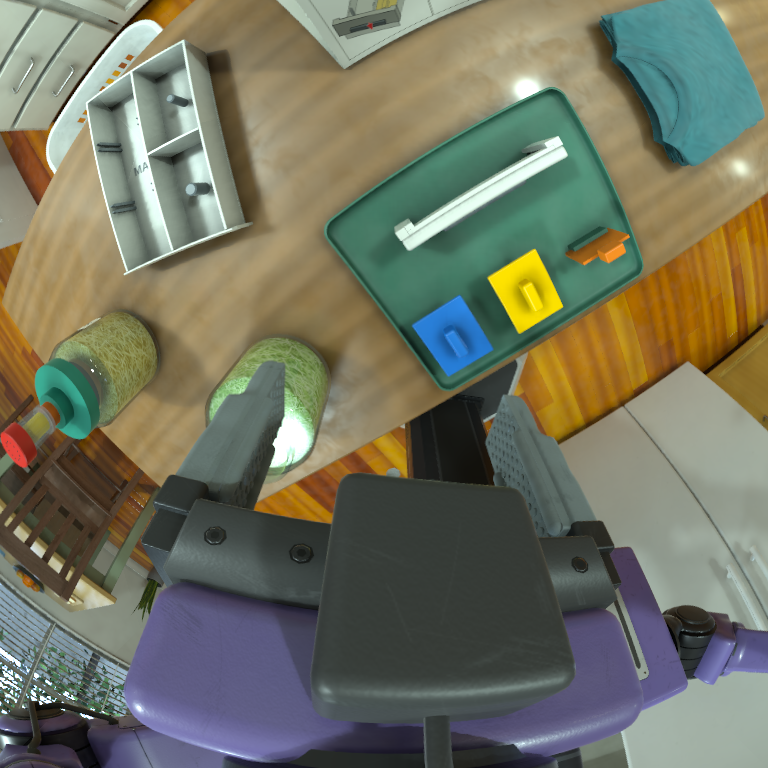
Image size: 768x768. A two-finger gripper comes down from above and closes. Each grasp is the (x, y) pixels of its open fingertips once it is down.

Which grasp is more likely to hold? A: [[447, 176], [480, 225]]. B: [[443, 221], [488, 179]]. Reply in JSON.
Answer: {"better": "A", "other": "too_narrow"}

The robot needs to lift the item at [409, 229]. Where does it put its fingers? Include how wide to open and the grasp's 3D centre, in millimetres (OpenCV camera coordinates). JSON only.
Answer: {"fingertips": [[468, 174], [490, 208]], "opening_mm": 39, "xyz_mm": [89, -179, 294]}

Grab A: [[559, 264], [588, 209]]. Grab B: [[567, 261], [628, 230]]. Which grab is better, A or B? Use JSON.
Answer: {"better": "B", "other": "misses"}

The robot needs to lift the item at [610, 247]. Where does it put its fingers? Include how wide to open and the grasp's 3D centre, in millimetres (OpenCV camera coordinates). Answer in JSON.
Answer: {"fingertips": [[567, 265], [629, 229]], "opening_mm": 89, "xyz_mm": [227, -144, 313]}

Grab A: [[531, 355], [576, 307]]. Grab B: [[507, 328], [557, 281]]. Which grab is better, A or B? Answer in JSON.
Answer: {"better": "B", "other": "misses"}

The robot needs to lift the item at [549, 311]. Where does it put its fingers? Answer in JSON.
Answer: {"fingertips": [[492, 309], [554, 271]]}

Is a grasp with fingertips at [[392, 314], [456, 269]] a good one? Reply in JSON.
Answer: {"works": false, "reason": "misses"}

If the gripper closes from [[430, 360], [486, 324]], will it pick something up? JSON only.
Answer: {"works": true}

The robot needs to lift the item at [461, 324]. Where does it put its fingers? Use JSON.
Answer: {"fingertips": [[421, 352], [484, 312]]}

